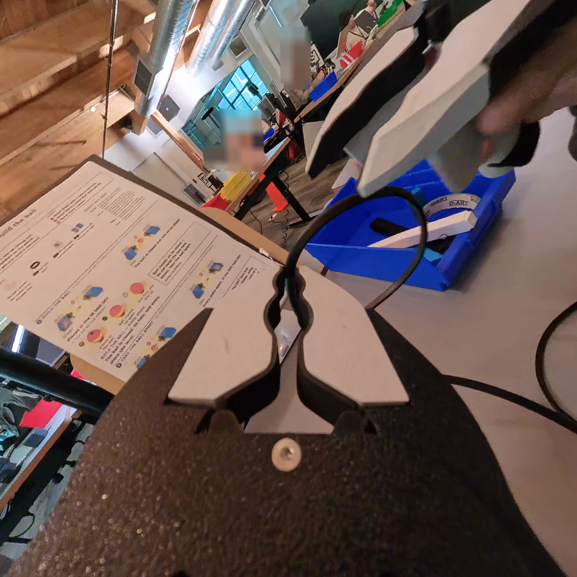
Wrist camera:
Tell me the distance from the camera to the tape roll at (449, 203). Give it in cm. No need to be exact. Return JSON. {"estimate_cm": 42}
Tell me the distance from the camera to the surface at (321, 264). Give it in cm. No need to be exact. Return JSON. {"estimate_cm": 61}
Tell me the distance from the camera to the surface at (177, 362). Give it in cm. No need to be exact. Return JSON. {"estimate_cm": 7}
Tell me the distance from the camera to the blue bin at (374, 265). Give it in cm. No need to be exact. Return JSON. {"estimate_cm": 40}
Tell me the distance from the camera to the grey table at (483, 328). Give it in cm. No need to be exact. Return JSON. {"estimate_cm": 29}
Tell me the distance from the camera to the surface at (271, 323). Give it in cm. No need to be exact. Return JSON. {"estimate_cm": 10}
Camera distance of the surface at (526, 370) (cm)? No need to be exact. Return JSON. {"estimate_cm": 24}
Tell me which of the surface at (51, 110) and the surface at (228, 11) sits nearer to the lens. Return JSON. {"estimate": "surface at (51, 110)"}
